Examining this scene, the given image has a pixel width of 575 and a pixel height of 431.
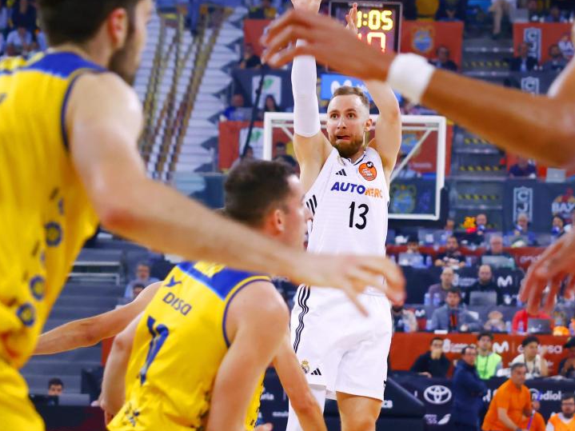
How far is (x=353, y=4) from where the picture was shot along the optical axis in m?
16.5

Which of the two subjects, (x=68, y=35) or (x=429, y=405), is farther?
(x=429, y=405)

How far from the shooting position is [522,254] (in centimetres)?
1882

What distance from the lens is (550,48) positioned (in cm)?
2450

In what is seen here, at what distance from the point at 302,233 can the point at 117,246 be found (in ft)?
46.0

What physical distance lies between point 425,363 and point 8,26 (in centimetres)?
1482

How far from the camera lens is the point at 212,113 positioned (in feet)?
81.3

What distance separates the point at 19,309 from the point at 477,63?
76.3 feet

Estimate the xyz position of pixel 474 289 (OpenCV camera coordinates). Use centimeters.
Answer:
(251, 99, 1830)

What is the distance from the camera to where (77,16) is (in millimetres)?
3231

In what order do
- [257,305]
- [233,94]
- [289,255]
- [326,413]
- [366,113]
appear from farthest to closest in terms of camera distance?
[233,94] > [326,413] > [366,113] > [257,305] > [289,255]

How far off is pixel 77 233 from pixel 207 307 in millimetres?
1473

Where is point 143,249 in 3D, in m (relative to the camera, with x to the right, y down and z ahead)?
(-1.92, 0.46, 18.31)

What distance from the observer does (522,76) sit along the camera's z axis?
23.5 meters

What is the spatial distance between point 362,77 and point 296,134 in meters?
4.22

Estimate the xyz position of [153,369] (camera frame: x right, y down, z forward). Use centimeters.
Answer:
(-45, 52, 465)

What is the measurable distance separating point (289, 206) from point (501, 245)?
47.7 ft

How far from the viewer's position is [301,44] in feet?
10.5

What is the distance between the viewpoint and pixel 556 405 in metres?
15.1

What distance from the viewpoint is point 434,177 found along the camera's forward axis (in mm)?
18608

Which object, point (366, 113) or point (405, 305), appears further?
point (405, 305)

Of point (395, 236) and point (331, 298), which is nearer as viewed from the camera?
point (331, 298)

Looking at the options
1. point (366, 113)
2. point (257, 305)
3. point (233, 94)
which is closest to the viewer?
point (257, 305)
